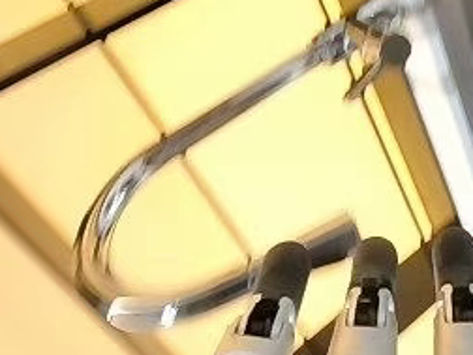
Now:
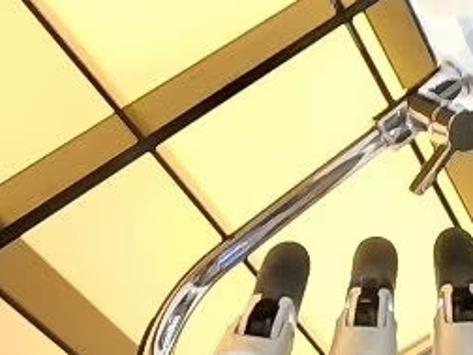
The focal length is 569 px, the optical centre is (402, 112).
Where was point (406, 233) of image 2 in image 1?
[338, 151]
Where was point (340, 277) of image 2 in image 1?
[274, 185]
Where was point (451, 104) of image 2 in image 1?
[384, 28]
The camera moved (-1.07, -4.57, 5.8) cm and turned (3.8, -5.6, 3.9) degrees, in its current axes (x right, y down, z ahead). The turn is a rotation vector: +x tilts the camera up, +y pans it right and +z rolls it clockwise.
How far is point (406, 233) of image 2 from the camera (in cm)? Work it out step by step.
In image 1: (338, 151)
Lens distortion: small
Corrected for the turn = (338, 151) rotated by (-3.8, 5.6, -3.9) degrees = (398, 191)
Disparity in y = 191 - 233 = -42 px
Pixels from centre = 191 - 112 = 79 px
Depth = (focal length * move down - pixels from centre * move ahead) / disparity = (569 * (-4.57) - 79 * 5.8) / (-42) = (-2600.33 - 458.2) / (-42) = -3058.53 / (-42) = 72.8 cm
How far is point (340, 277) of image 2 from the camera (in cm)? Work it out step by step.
In image 1: (274, 185)
Lens distortion: small
Corrected for the turn = (274, 185) rotated by (-3.8, 5.6, -3.9) degrees = (337, 229)
Disparity in y = 229 - 277 = -48 px
Pixels from centre = 229 - 112 = 117 px
Depth = (focal length * move down - pixels from centre * move ahead) / disparity = (569 * (-4.57) - 117 * 5.8) / (-48) = (-2600.33 - 678.6) / (-48) = -3278.93 / (-48) = 68.3 cm
